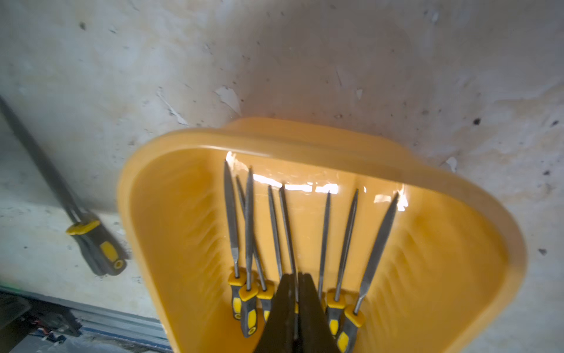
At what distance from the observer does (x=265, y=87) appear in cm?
11.8

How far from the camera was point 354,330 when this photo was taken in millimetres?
182

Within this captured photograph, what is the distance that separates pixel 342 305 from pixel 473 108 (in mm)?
171

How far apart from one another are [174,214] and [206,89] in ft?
0.241

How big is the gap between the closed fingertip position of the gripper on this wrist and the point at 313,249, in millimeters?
76

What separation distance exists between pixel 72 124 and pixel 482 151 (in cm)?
28.5

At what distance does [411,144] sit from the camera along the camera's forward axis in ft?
0.395

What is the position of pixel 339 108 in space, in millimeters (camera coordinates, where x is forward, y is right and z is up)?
(118, 29, 35)

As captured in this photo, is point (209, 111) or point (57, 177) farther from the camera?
point (57, 177)

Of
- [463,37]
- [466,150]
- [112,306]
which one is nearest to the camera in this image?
[463,37]

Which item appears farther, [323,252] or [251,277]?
[251,277]

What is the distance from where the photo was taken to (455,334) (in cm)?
9.3

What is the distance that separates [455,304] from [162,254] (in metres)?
0.152

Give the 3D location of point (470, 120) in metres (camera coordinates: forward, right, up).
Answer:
(0.110, 0.100, 0.027)

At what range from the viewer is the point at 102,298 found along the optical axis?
0.943 feet

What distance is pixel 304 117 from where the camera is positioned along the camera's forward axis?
4.85 inches

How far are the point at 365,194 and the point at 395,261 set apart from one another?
0.195 feet

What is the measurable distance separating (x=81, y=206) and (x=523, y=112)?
0.352 m

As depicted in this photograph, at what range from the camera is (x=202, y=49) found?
0.376ft

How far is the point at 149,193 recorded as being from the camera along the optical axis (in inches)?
3.49

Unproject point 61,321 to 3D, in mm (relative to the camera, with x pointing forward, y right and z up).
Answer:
(314, -365, -220)

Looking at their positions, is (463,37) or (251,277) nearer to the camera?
(463,37)

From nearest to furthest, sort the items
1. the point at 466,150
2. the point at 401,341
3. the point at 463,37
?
the point at 463,37
the point at 466,150
the point at 401,341

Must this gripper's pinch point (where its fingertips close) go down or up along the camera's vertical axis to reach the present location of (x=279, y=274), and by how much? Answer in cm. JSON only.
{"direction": "down", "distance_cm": 3.9}

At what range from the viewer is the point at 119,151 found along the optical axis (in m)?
0.157

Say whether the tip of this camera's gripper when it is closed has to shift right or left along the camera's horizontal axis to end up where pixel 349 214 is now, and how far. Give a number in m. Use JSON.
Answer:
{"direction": "right", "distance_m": 0.043}

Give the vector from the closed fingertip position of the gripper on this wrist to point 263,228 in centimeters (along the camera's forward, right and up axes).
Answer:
(6.9, -2.3, 0.7)
